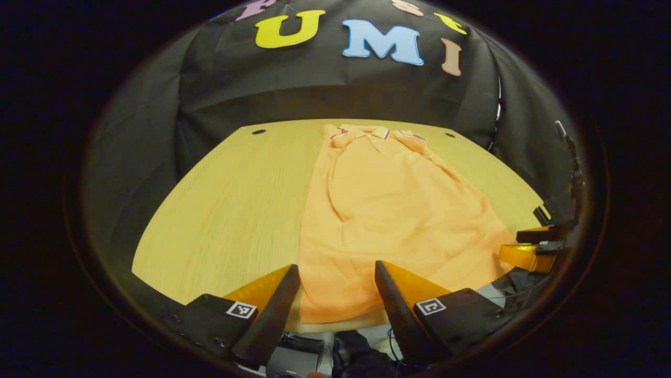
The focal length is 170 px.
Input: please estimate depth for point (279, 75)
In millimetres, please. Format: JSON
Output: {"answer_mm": 548}
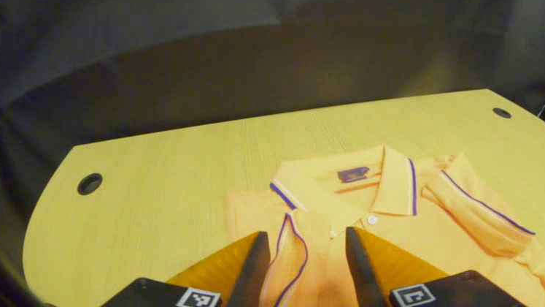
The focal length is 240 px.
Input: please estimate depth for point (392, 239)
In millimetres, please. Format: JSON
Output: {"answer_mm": 186}
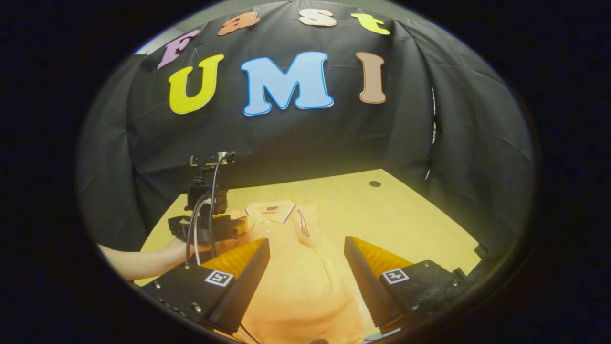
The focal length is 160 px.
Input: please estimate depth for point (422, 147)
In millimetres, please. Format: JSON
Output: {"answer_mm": 631}
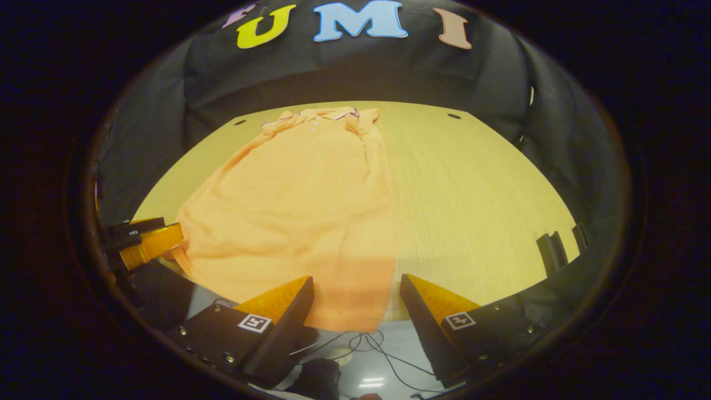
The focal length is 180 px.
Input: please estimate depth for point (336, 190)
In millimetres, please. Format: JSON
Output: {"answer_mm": 237}
